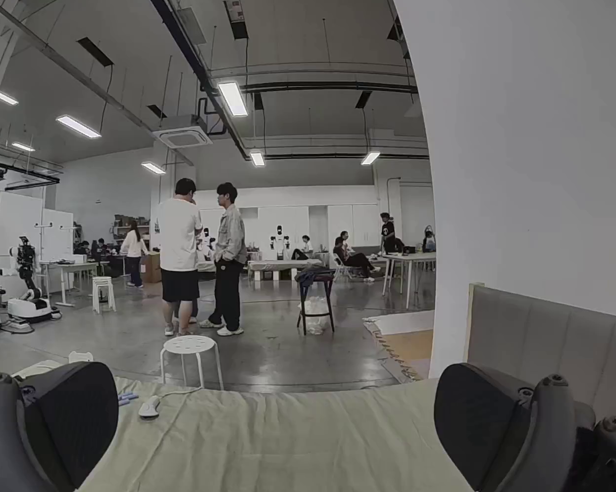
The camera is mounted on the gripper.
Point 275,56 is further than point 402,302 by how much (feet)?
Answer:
Approximately 3.4 feet
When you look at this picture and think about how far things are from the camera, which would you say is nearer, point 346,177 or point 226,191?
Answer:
Point 226,191
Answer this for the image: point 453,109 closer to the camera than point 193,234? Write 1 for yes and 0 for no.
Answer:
1
